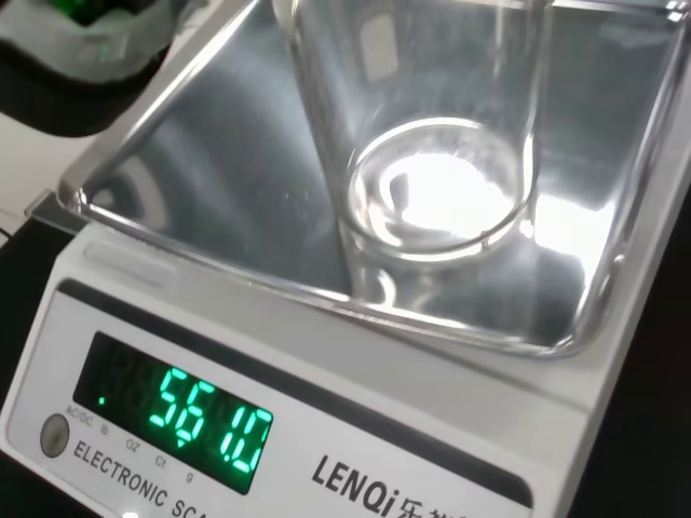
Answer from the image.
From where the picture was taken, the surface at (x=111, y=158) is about 25.7 centimeters away.
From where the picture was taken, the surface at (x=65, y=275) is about 24.4 centimeters away.
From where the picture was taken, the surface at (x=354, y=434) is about 19.0 centimeters away.
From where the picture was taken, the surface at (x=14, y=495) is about 22.8 centimeters away.
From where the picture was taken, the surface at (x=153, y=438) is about 21.5 centimeters away.
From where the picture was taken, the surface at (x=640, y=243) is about 20.4 centimeters away.
